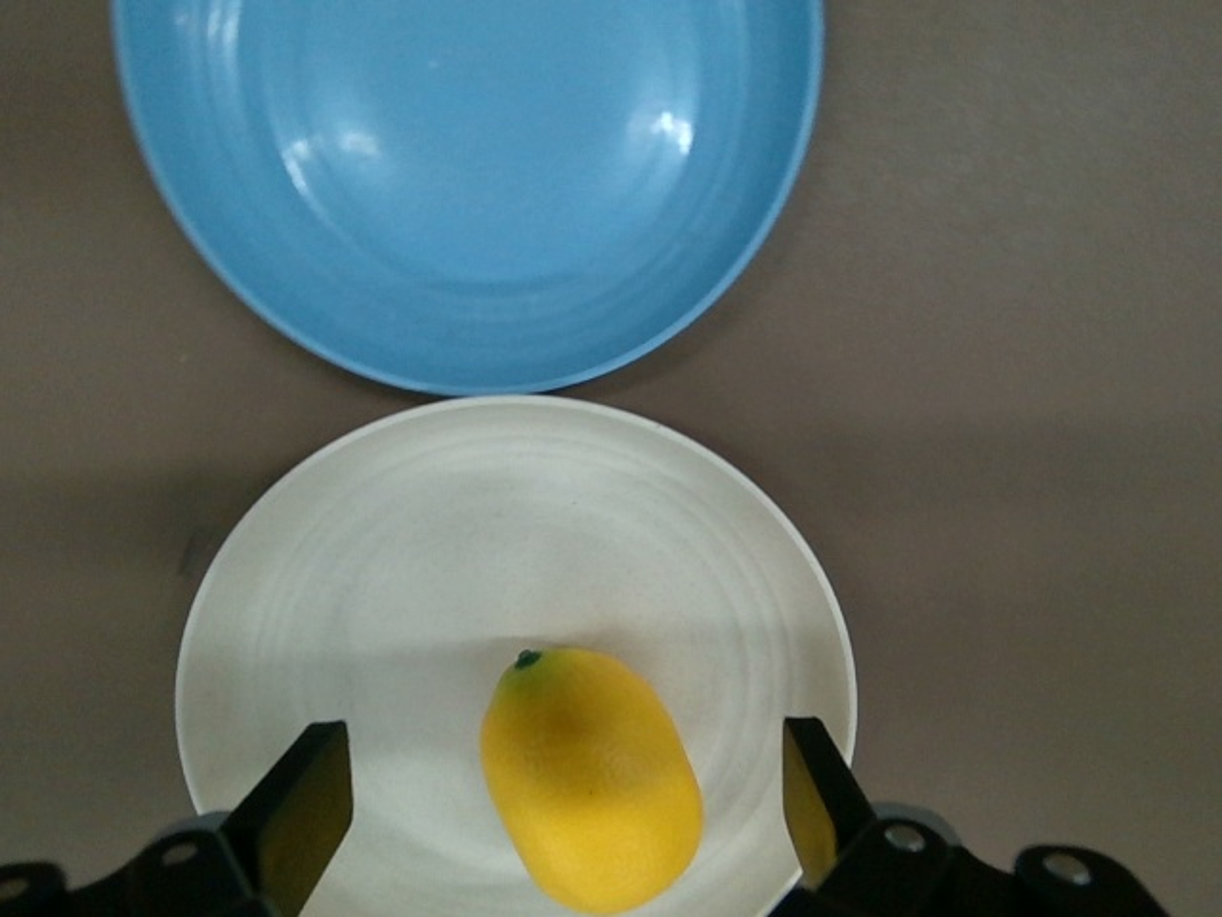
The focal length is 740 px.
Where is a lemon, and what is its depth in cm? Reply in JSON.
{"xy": [587, 776], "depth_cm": 20.5}
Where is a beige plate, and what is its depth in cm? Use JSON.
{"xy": [382, 572], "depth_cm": 25.1}
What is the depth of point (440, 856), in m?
0.273
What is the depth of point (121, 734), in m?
0.267
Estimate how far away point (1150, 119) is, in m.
0.242
